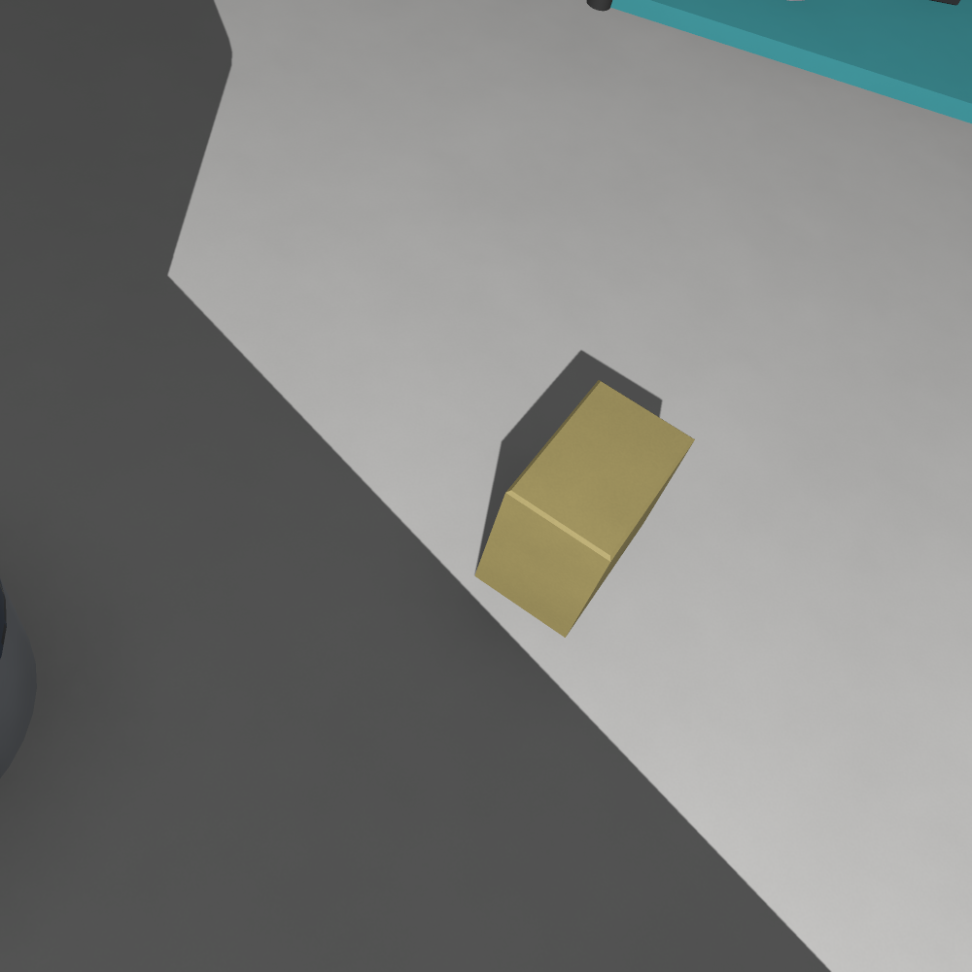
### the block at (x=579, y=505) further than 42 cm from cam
No

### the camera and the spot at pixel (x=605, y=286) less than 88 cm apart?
Yes

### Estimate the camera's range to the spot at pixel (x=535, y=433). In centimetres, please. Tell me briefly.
It's about 36.1 cm away.

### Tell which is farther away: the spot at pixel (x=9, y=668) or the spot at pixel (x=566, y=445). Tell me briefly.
the spot at pixel (x=566, y=445)

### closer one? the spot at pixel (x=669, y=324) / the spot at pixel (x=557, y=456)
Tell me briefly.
Should be the spot at pixel (x=557, y=456).

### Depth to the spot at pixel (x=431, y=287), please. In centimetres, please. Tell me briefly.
39.2 cm.

